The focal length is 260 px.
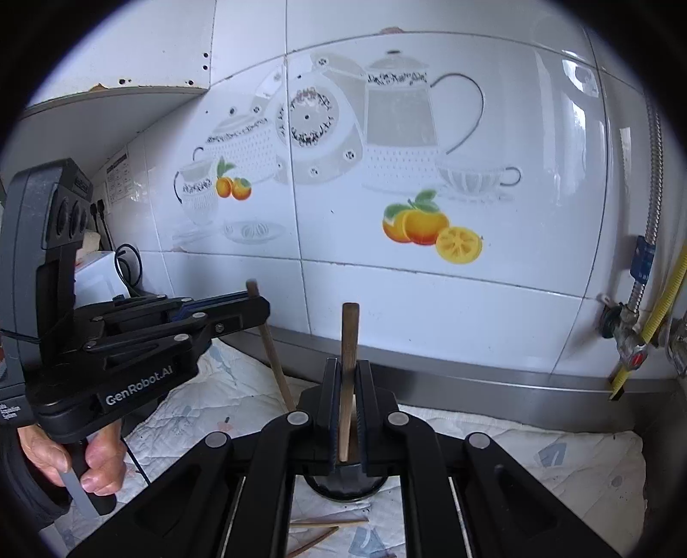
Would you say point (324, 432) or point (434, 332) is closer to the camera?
point (324, 432)

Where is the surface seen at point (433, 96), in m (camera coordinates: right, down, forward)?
(0.079, -0.177, 0.174)

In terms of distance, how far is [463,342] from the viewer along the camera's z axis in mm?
279

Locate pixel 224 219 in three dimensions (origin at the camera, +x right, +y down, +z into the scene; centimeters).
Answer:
(-16.5, -10.5, 32.3)

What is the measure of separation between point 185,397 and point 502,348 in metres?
0.490

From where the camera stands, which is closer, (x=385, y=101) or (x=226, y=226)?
(x=385, y=101)

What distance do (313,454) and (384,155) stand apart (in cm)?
23.8

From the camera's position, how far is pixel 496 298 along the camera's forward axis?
0.240m

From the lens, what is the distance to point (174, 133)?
0.931 ft

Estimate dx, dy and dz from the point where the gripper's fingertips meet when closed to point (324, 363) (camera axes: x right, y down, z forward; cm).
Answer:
(-2.8, 5.2, 20.7)

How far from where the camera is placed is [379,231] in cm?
25.7

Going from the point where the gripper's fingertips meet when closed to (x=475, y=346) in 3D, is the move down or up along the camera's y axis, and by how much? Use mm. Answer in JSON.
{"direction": "down", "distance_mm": 22}

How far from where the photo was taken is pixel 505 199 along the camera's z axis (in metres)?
0.195

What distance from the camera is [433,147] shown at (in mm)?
199

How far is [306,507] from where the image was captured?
23.3 cm

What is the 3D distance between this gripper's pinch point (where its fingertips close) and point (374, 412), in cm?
4.7

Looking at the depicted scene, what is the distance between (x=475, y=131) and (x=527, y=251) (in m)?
0.123

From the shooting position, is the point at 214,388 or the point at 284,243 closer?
the point at 284,243

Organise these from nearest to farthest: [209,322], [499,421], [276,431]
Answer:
[276,431], [209,322], [499,421]

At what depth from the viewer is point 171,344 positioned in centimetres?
8.7

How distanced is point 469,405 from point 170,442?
0.432 m

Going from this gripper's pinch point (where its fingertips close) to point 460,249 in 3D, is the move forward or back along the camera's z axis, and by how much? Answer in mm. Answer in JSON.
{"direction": "forward", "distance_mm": 105}

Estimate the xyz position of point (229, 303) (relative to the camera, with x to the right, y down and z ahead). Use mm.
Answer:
(-67, 4, 142)

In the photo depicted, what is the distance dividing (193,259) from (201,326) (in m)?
0.336

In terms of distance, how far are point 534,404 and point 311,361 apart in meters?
0.302

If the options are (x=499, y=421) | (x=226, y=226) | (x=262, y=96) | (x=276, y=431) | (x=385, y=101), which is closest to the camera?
(x=276, y=431)

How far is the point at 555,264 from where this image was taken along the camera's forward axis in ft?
0.650
